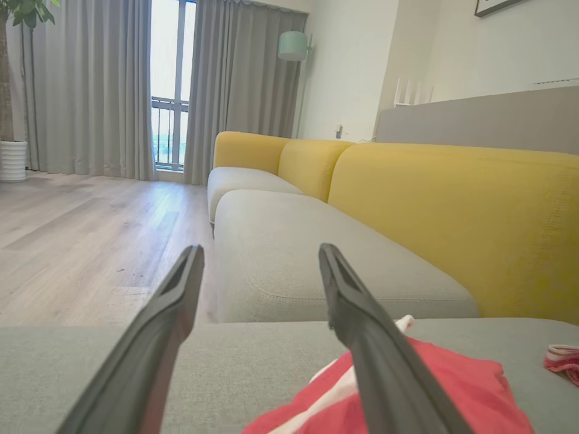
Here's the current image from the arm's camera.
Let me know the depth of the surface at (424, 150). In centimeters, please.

That's 108.1 cm.

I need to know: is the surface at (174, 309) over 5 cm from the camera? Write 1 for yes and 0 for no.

1

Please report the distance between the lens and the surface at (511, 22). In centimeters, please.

About 139.2 cm.

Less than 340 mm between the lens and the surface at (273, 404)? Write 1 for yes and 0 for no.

1

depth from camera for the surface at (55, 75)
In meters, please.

Its depth is about 2.836 m.

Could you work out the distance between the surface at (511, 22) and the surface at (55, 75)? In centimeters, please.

It's about 376.5 cm.

